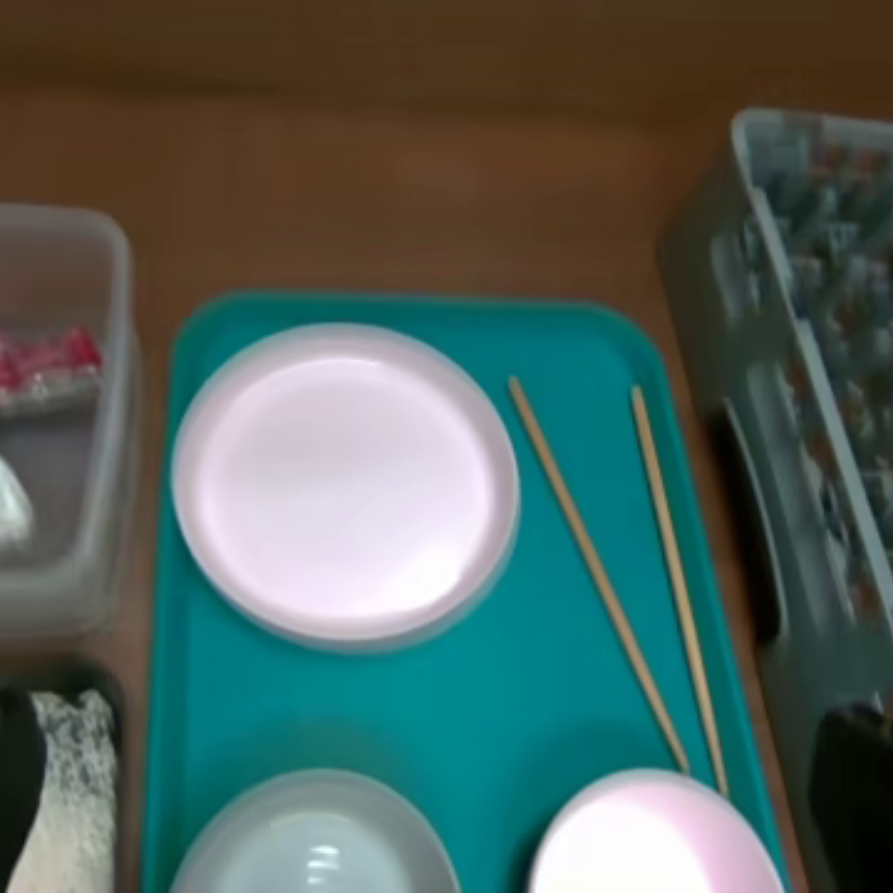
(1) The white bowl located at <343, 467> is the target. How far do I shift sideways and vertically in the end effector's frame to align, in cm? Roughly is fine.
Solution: 5 cm to the left; 14 cm down
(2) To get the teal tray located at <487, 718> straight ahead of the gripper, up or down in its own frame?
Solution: down
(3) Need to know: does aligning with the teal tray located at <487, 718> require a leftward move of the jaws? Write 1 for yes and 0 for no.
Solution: 0
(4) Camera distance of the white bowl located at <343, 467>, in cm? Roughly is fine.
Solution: 45 cm
